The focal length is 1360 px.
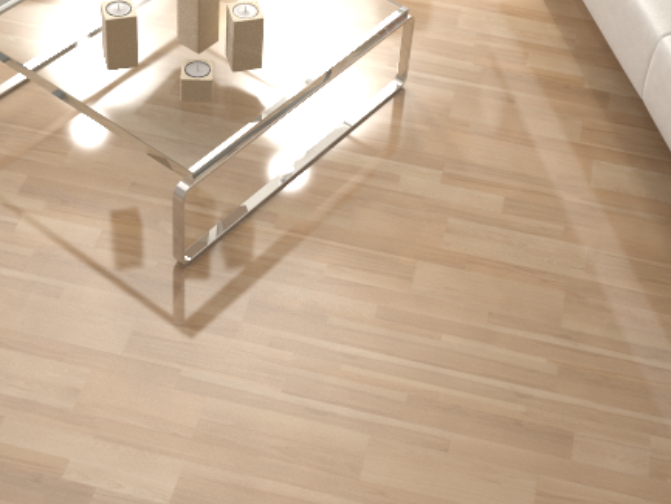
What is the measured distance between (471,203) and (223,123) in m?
0.60

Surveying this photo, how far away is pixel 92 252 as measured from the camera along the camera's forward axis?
284cm

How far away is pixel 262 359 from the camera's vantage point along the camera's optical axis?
2.68 meters

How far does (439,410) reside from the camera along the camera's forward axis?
2633 millimetres

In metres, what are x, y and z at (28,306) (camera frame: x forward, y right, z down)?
(2.73, -0.60, 0.10)

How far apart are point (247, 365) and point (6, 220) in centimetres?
63

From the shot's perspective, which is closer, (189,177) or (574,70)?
(189,177)

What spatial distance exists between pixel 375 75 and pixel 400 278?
2.13 feet

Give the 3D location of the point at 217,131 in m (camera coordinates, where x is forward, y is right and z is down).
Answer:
(2.74, -0.24, -0.24)

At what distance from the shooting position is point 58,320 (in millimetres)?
2714

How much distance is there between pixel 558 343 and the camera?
276cm

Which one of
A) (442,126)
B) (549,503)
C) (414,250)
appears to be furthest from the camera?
(442,126)

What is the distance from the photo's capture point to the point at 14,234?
2855 millimetres

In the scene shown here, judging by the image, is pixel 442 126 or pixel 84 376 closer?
pixel 84 376

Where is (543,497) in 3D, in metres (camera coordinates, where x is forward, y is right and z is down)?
(2.52, 0.37, 0.43)

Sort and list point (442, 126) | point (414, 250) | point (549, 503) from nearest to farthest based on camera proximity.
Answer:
1. point (549, 503)
2. point (414, 250)
3. point (442, 126)

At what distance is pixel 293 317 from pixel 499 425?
1.50 feet

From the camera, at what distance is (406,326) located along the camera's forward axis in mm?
2764

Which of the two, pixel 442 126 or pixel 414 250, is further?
pixel 442 126

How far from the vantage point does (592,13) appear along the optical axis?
318cm

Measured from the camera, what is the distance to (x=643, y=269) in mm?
2914

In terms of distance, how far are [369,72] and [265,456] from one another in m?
1.12

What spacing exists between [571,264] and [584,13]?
90cm
